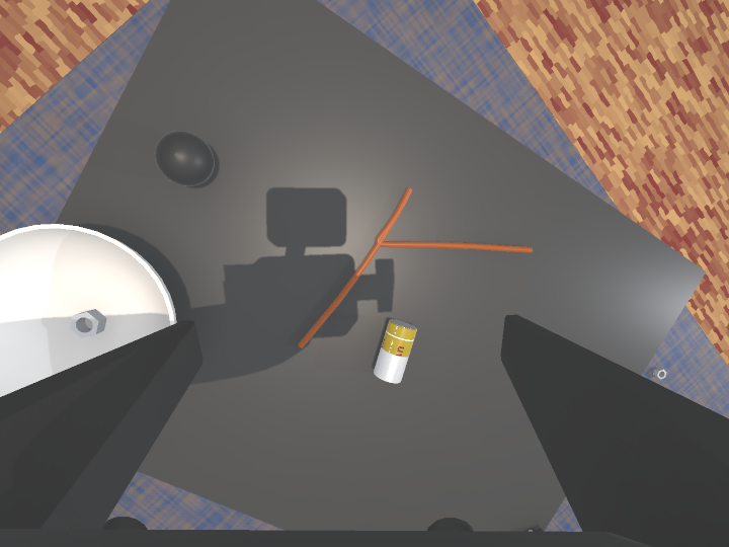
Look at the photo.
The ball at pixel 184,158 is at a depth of 23.3 cm.
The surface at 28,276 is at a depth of 25.3 cm.
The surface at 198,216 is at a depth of 27.5 cm.
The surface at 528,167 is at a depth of 30.3 cm.
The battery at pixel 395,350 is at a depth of 28.2 cm.
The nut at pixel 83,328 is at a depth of 26.6 cm.
